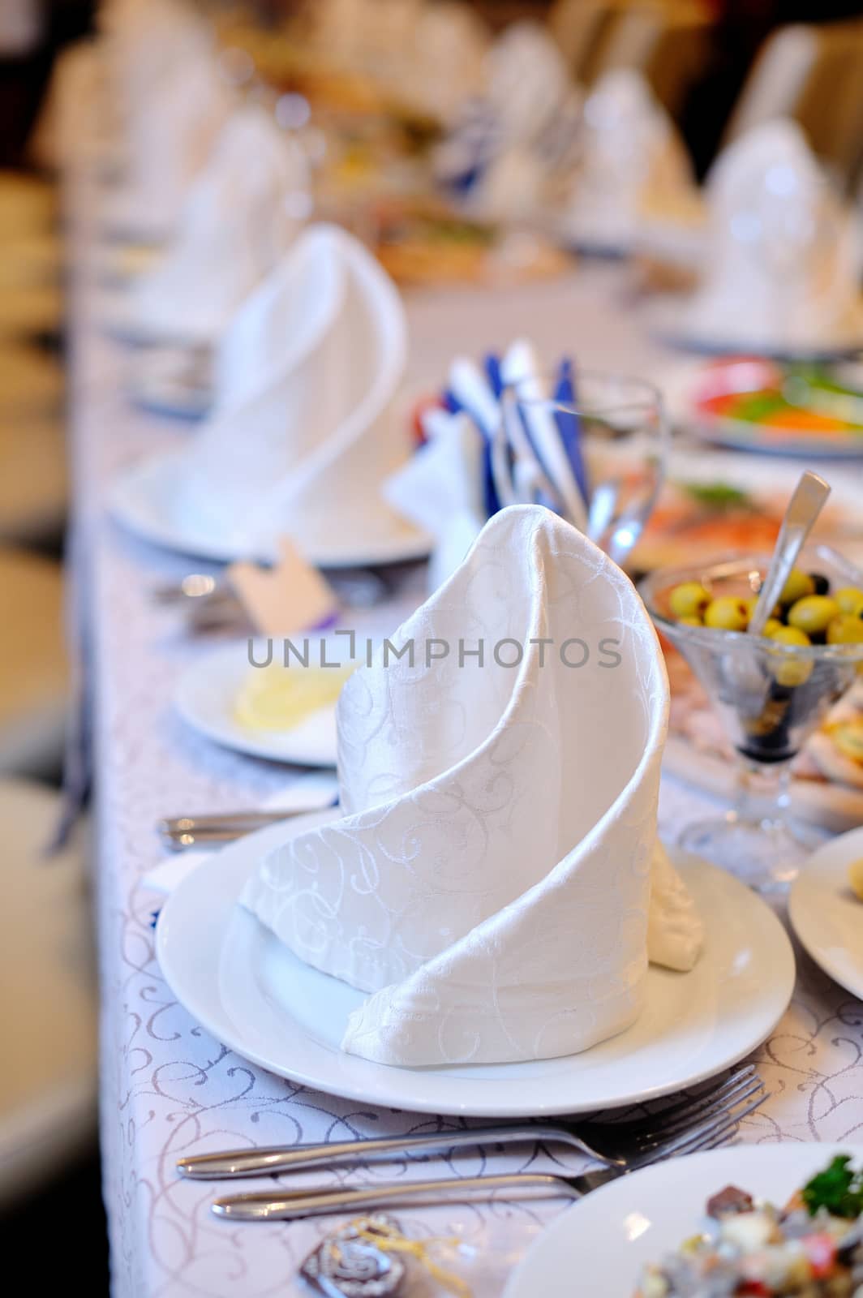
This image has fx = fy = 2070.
Prompt: What's the span of the white dinner plate seen at <587, 1081> along its longest direction, in mm?
Response: 216

Prompt: The folded white napkin seen at <495, 818> width, in mm?
Response: 126

Prompt: what length is the folded white napkin seen at <495, 818>
[mm]
Response: 195

Prompt: Give an estimate of the overall length of the silver fork seen at <561, 1132>. [mm]
Response: 195

Prompt: Hey, which is nearer the camera, the silver spoon seen at <789, 544> or the white dinner plate seen at <587, 1081>?
Response: white dinner plate

